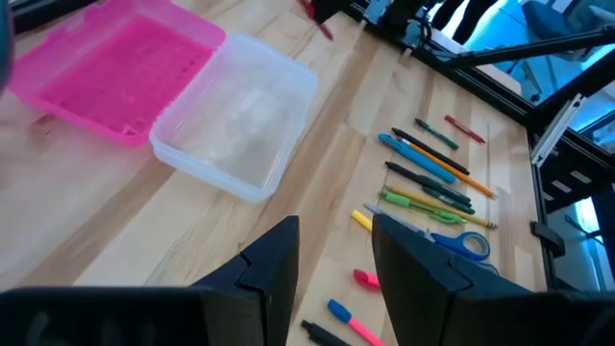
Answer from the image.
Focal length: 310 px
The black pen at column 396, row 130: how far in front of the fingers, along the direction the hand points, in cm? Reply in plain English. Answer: The black pen at column 396, row 130 lies ahead of the gripper tips, along the gripper axis, by 38 centimeters.
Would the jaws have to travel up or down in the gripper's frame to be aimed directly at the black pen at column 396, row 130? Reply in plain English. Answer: In gripper coordinates, pointing straight at the black pen at column 396, row 130 requires the gripper to move down.
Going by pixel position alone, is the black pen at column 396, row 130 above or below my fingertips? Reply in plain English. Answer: In the image, the black pen at column 396, row 130 is above the fingertips.
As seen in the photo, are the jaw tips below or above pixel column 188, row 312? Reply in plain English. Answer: The jaw tips appear above pixel column 188, row 312 in the photo.
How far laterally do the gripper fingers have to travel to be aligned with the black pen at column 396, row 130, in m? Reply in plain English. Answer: The left-right offset of the black pen at column 396, row 130 with respect to the end effector is 0.12 meters right.
